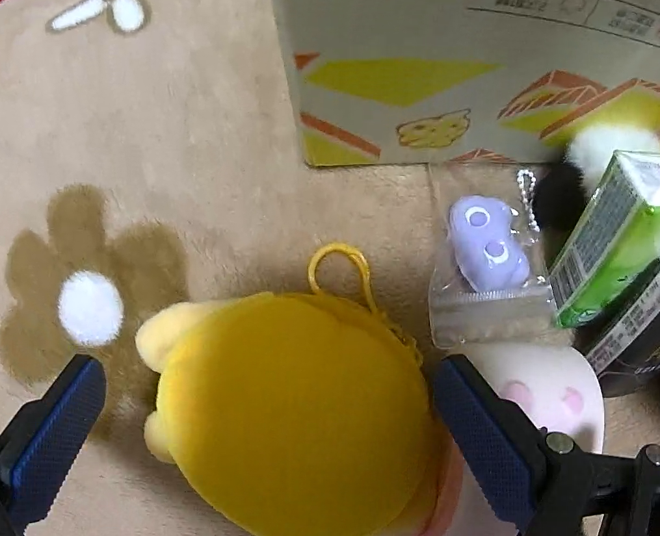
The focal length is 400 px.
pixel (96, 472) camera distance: 13.8 centimeters
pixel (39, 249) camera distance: 16.0 centimeters
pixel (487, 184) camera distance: 16.3 centimeters
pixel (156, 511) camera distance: 13.6 centimeters
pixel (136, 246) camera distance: 15.8 centimeters
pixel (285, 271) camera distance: 15.6 centimeters
